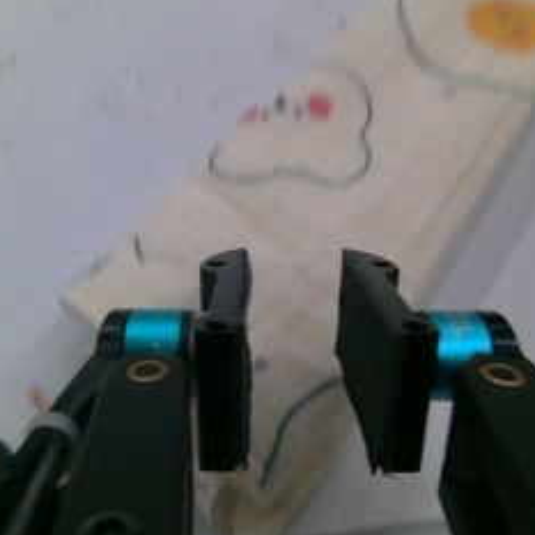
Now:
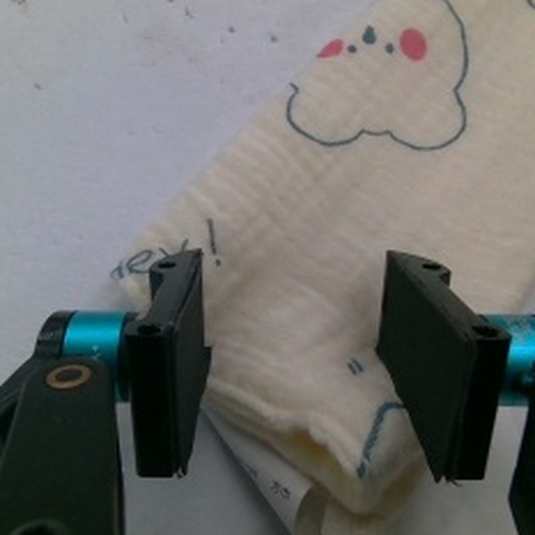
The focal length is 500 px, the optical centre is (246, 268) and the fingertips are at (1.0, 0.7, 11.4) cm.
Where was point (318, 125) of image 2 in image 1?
[247, 167]
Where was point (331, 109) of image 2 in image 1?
[256, 155]
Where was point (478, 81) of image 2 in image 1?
[379, 127]
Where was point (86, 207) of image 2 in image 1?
[45, 253]
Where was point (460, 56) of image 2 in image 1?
[363, 107]
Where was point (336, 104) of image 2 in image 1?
[259, 151]
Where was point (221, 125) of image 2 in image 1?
[166, 176]
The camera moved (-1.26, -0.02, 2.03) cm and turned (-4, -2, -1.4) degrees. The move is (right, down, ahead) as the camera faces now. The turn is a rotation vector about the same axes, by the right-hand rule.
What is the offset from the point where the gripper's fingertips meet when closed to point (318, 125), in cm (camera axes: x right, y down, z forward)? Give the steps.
Same point in image 1: (247, 167)
Lens distortion: small
Without the rotation = (247, 167) rotated by (4, 2, 1.4) degrees = (268, 130)
Shift in x = 268 − 318 = -50 px
Pixels from centre = 268 − 246 = 22 px
Depth = (focal length × move right − pixels from centre × move ahead) ÷ shift = (500 × (-1.26) − 22 × 2.03) ÷ (-50) = (-630 − 44.66) ÷ (-50) = -674.66 ÷ (-50) = 13.5 cm
Right of the camera = (x − centre x) × depth ÷ focal length = (318 − 246) × 13.5 ÷ 500 = 1.9 cm
Down from the camera = (y − centre y) × depth ÷ focal length = (125 − 268) × 13.5 ÷ 500 = -3.9 cm
From the fingertips = (right, down, depth) − fingertips = (1.9, -3.9, 13.5) − (1.0, 0.7, 11.4) = (0.9, -4.6, 2.1) cm
If I closed now, would that point be between the fingertips? no
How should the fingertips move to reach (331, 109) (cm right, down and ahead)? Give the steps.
Same point in image 1: (256, 155)
Lens distortion: small
Without the rotation = (256, 155) rotated by (4, 2, 1.4) degrees = (277, 118)
Shift in x = 277 − 331 = -54 px
Pixels from centre = 277 − 246 = 31 px
Depth = (focal length × move right − pixels from centre × move ahead) ÷ shift = (500 × (-1.26) − 31 × 2.03) ÷ (-54) = (-630 − 62.93) ÷ (-54) = -692.93 ÷ (-54) = 12.8 cm
Right of the camera = (x − centre x) × depth ÷ focal length = (331 − 246) × 12.8 ÷ 500 = 2.2 cm
Down from the camera = (y − centre y) × depth ÷ focal length = (109 − 268) × 12.8 ÷ 500 = -4.1 cm
From the fingertips = (right, down, depth) − fingertips = (2.2, -4.1, 12.8) − (1.0, 0.7, 11.4) = (1.2, -4.8, 1.4) cm
If I closed now, would that point be between the fingertips? no
